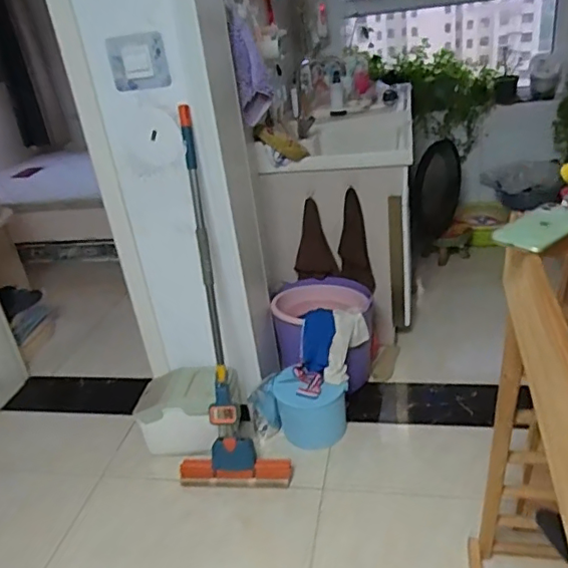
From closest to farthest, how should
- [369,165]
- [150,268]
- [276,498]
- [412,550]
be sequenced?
[412,550], [276,498], [150,268], [369,165]

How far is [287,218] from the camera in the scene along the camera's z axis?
7.640 feet

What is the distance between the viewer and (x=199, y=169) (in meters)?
1.73

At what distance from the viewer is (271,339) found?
219.7 centimetres

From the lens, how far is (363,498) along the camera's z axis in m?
1.82

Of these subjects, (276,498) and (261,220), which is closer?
(276,498)

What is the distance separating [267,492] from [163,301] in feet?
2.48

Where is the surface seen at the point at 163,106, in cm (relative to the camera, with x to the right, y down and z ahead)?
(-36.9, -54.0, 172.0)

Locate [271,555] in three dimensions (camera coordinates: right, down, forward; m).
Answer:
(-0.036, 0.784, 1.628)

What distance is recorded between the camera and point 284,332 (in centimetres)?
225.5

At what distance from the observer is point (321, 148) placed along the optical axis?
8.634 ft

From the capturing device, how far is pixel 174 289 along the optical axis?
2.03m

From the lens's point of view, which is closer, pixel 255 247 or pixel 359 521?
pixel 359 521

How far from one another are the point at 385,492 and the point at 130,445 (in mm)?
914

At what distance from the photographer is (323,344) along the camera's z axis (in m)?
2.04

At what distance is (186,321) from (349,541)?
931 millimetres

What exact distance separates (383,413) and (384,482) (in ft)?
2.50

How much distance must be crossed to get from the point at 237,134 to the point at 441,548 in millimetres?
1390

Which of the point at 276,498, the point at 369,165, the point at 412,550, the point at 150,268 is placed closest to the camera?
the point at 412,550

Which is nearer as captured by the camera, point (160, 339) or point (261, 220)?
point (160, 339)

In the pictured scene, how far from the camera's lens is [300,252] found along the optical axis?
238.0 cm

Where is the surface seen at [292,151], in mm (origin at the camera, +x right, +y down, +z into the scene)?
(33, -514, 2178)

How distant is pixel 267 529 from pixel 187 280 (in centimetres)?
86.5
